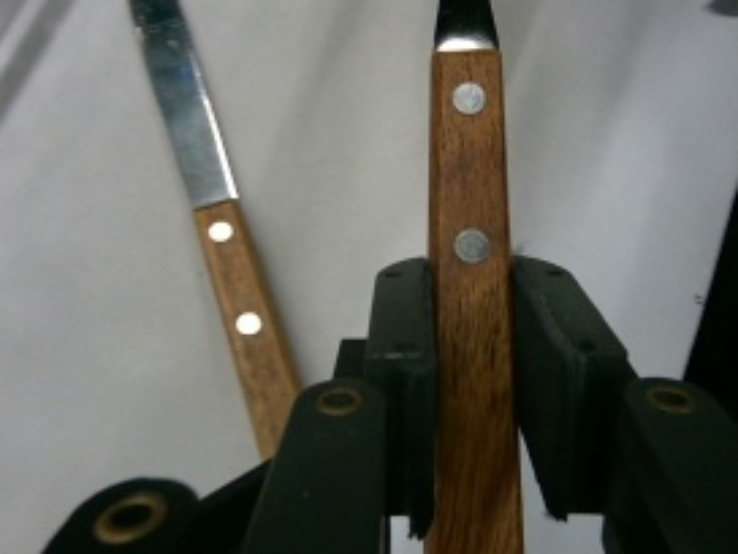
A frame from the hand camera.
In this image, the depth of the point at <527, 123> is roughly 184 mm.
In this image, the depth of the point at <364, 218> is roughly 178 mm.
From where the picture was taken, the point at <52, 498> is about 165 mm away.
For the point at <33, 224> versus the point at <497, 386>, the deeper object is the point at <33, 224>.
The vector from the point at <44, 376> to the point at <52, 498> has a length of 33 mm.
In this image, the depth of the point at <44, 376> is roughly 171 mm.
